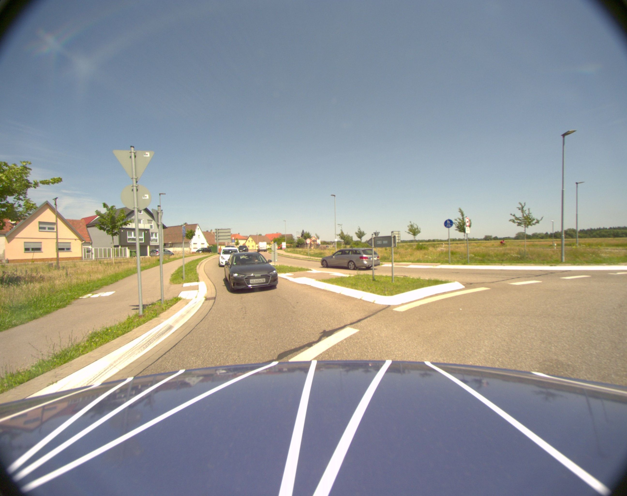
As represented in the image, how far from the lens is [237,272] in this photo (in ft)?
27.1

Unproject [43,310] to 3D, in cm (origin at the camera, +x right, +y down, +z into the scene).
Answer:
(-819, 181, 665)

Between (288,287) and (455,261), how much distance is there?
48.8 feet

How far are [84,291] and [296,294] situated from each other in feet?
31.3

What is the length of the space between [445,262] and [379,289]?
13315 millimetres

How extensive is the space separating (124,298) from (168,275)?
284 inches

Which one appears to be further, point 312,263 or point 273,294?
point 312,263

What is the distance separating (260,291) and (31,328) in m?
5.92

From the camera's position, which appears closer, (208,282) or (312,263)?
(208,282)

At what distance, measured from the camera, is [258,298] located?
7.61m

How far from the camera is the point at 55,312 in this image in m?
6.64

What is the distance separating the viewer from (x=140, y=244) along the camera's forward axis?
4440cm

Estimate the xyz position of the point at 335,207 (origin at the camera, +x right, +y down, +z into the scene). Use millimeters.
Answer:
(2721, -5624, 28975)

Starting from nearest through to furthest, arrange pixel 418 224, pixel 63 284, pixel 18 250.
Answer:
pixel 63 284, pixel 18 250, pixel 418 224

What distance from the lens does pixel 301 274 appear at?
43.6 feet

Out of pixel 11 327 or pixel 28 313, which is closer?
pixel 11 327

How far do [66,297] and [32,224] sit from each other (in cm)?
3358

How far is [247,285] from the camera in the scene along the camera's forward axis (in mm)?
7798

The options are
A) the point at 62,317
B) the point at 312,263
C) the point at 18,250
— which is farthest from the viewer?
the point at 18,250

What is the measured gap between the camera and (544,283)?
26.6ft

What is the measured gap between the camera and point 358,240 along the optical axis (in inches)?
2426

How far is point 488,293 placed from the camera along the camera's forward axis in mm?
6887

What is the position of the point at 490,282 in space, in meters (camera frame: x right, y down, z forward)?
(6.94, 1.28, 8.68)
